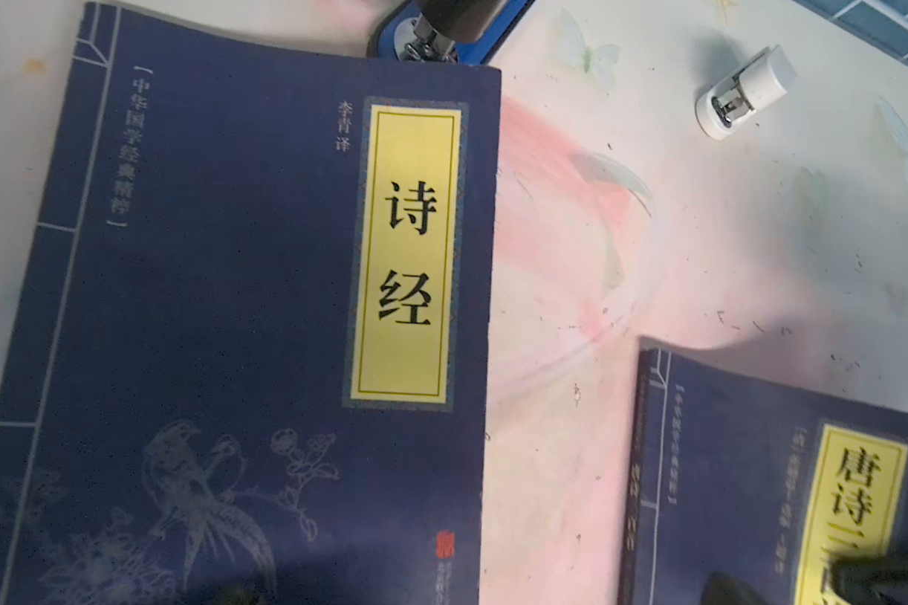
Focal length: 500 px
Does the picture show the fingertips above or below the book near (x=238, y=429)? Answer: below
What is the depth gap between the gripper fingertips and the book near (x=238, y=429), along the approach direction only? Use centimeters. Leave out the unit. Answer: 5.0
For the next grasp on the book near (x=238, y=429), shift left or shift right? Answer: left
